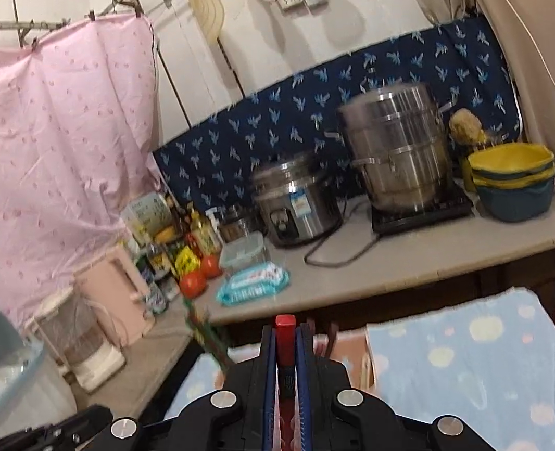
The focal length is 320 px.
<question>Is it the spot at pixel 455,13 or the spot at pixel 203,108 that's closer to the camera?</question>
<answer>spot at pixel 455,13</answer>
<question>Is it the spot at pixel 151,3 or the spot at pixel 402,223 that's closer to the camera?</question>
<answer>spot at pixel 402,223</answer>
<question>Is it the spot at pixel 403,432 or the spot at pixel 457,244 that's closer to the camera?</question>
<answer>spot at pixel 403,432</answer>
